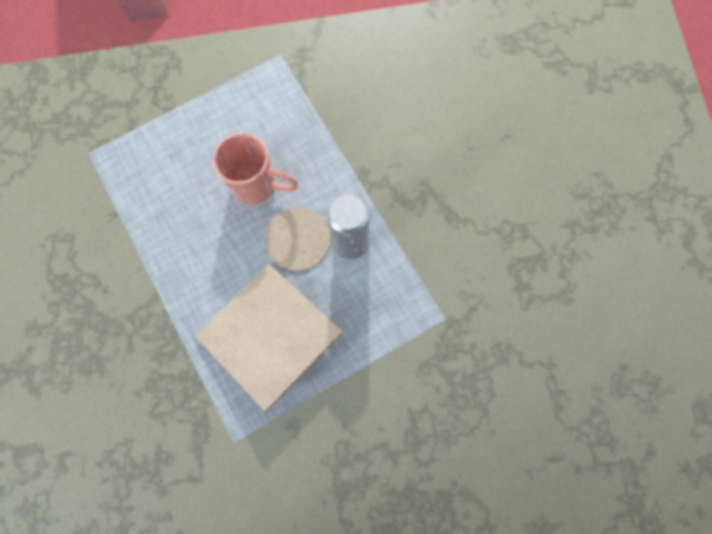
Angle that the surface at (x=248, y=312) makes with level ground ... 13°
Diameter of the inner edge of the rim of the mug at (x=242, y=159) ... 7cm
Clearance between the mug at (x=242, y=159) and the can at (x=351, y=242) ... 7cm
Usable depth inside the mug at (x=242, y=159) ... 9cm
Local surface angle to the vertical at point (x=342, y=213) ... 90°
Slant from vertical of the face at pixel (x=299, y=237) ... 90°
